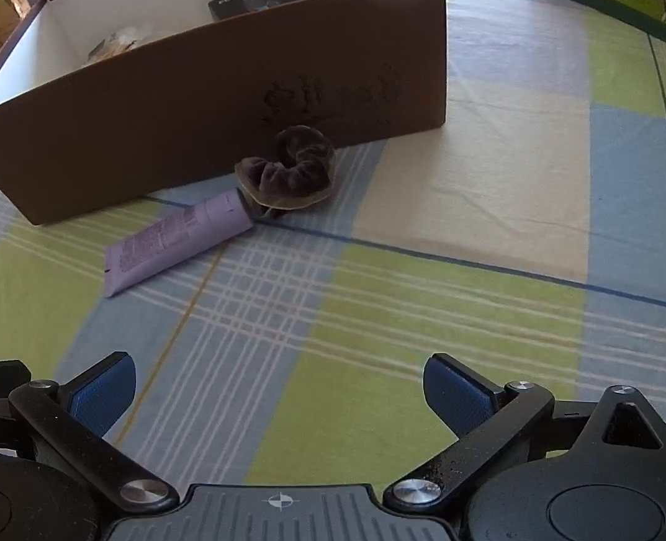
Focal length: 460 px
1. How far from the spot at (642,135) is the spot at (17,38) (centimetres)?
53.8cm
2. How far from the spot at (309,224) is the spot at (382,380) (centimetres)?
11.1cm
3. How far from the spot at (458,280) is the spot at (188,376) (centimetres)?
16.0cm
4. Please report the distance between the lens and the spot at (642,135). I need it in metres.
0.289m
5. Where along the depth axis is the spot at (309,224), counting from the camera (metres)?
0.291m
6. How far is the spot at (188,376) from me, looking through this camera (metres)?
0.246m
